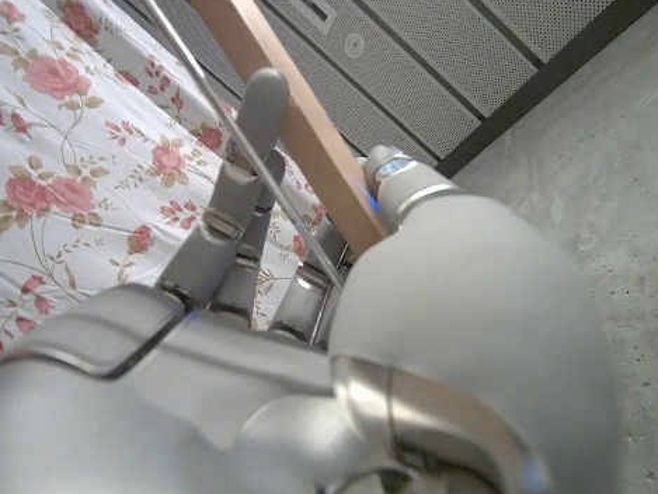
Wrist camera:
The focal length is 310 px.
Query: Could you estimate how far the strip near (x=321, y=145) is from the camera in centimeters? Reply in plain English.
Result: It's roughly 11.8 cm from the lens.
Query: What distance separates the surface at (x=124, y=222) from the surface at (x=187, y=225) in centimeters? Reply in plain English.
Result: About 9.3 cm.
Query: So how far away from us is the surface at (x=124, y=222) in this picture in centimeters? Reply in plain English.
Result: 44.7 cm.
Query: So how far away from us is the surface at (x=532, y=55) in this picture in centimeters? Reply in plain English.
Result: Roughly 105.6 cm.
